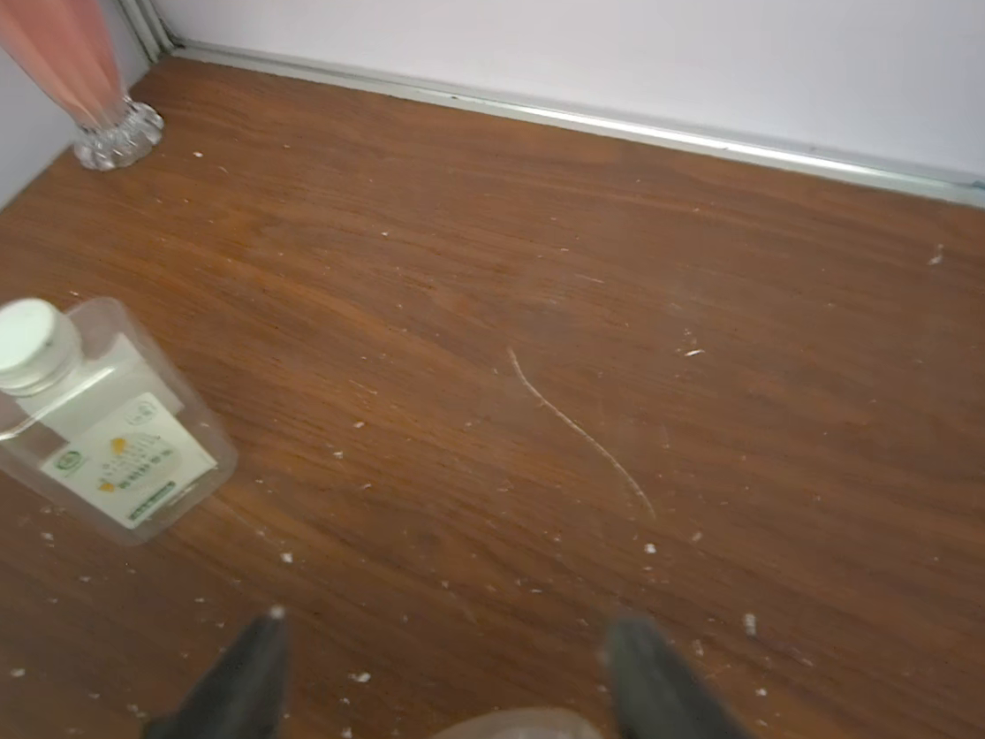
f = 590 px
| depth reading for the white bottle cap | 0.27 m |
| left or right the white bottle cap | left |
